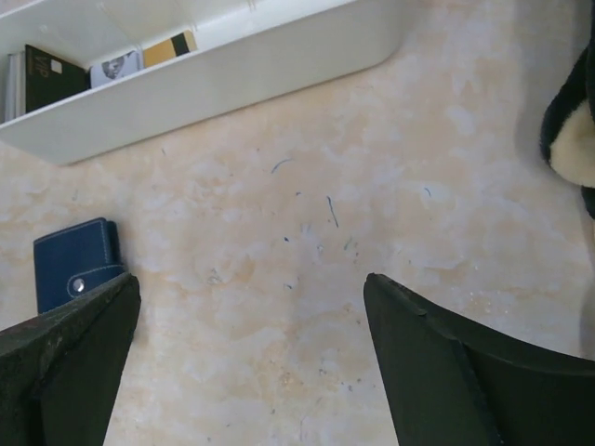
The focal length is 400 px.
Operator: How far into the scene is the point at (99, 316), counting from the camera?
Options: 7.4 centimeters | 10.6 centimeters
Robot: 10.6 centimeters
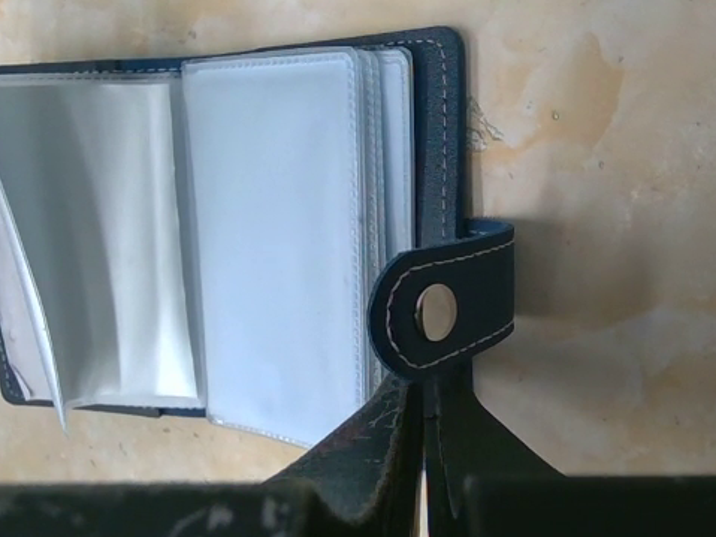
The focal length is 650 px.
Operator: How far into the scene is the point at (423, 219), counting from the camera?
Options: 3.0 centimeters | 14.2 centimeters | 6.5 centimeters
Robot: 14.2 centimeters
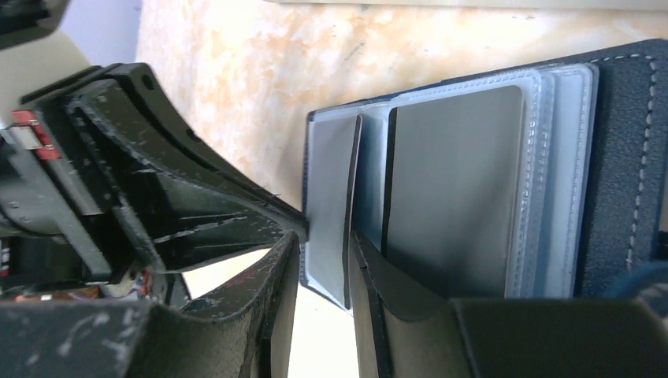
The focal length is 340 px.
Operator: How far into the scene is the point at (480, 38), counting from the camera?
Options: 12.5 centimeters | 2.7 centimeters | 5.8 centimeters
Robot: 12.5 centimeters
